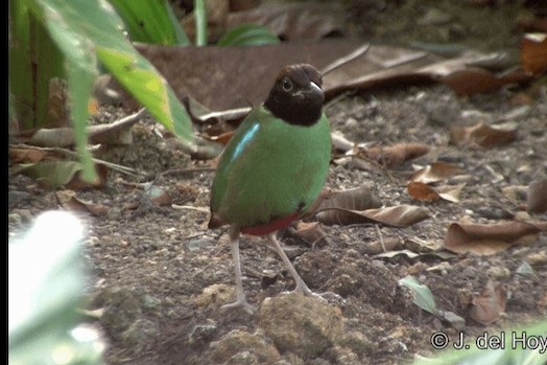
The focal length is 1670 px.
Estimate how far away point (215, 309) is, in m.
1.072
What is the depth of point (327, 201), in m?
1.230
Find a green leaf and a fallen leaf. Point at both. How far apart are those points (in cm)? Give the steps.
Green leaf: at (147, 88), depth ≈ 95.3 cm
Fallen leaf: at (317, 54), depth ≈ 159.8 cm
Offset across the image ≈ 11.3 cm
Depth offset = 159.8 − 95.3 = 64.5 cm
Straight-line distance = √(offset across the image² + depth offset²) = √(11.3² + 64.5²) = 65.5 cm
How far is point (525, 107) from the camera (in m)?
1.733
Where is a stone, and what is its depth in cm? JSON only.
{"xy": [300, 324], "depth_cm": 104.7}
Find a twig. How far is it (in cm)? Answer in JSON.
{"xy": [94, 159], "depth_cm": 120.7}
